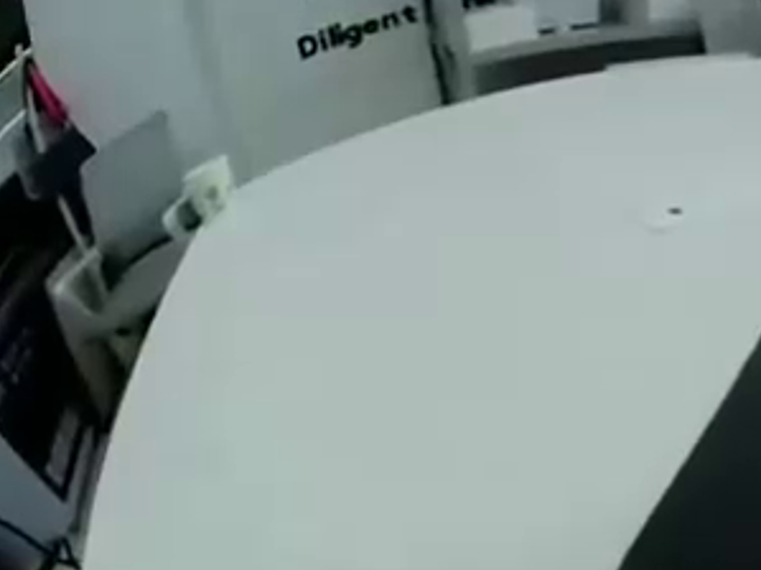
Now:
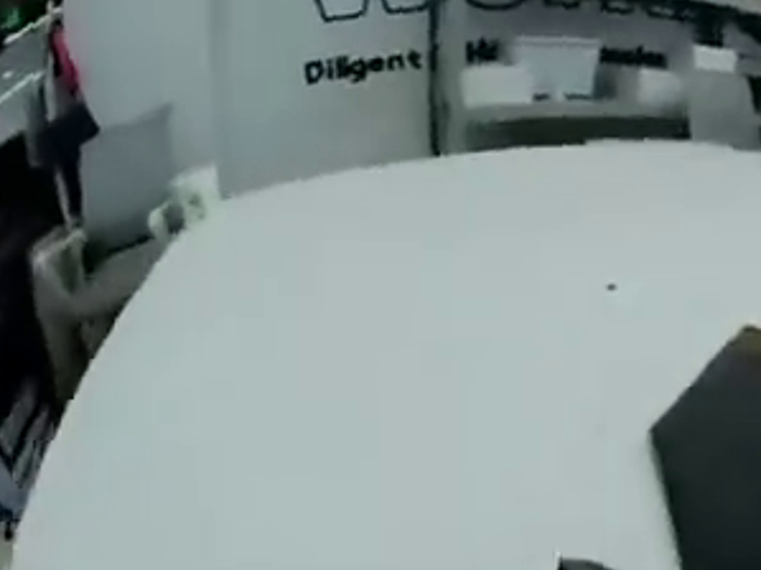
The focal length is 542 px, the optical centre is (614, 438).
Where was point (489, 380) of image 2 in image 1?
[568, 320]
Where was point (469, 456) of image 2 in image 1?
[563, 405]
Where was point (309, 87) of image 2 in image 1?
[305, 61]
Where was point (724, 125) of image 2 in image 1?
[739, 36]
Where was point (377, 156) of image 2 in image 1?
[388, 115]
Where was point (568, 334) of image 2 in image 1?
[641, 262]
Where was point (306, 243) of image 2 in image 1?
[338, 209]
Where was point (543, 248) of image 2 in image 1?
[592, 177]
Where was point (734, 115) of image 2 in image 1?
[748, 25]
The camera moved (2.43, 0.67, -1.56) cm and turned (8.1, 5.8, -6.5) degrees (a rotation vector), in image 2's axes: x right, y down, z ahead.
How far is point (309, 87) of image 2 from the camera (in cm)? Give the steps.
Match in image 1: (305, 61)
Lens distortion: too large to triangulate
Depth: about 170.3 cm
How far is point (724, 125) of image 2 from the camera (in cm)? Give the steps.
Match in image 1: (739, 36)
Lens distortion: too large to triangulate
Depth: about 197.5 cm
